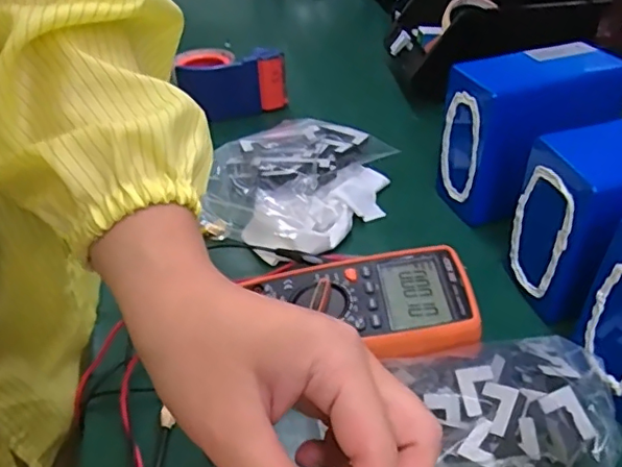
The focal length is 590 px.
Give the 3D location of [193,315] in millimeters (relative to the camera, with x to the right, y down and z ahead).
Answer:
(-45, 31, 223)

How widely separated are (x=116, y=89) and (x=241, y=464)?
7.02 inches

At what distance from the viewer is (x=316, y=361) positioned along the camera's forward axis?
21.3cm

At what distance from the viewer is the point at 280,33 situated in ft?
3.962

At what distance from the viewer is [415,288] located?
45.2 cm

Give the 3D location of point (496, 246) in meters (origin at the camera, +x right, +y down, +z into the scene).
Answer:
(0.175, 0.012, 0.558)

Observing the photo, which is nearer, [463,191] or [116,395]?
[116,395]

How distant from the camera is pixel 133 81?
27.9 cm

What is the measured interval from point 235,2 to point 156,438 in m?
1.054

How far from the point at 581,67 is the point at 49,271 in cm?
45.9

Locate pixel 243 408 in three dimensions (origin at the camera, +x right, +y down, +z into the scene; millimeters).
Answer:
(-24, 62, 209)

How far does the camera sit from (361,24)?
1164mm

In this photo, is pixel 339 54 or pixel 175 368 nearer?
pixel 175 368

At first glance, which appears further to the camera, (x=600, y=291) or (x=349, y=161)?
(x=349, y=161)

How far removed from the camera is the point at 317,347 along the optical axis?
0.215 m

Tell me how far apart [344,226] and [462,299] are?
0.160 m

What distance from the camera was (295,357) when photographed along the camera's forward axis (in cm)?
21.3

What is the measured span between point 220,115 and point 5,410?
481 mm

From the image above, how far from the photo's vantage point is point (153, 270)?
241 millimetres

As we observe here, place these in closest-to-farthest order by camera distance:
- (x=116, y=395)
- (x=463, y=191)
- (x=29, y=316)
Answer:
(x=29, y=316)
(x=116, y=395)
(x=463, y=191)

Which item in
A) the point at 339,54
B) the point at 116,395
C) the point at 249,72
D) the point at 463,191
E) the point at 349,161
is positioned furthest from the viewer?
the point at 339,54

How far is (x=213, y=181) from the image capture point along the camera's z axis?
622 mm

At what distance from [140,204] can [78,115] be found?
0.059 meters
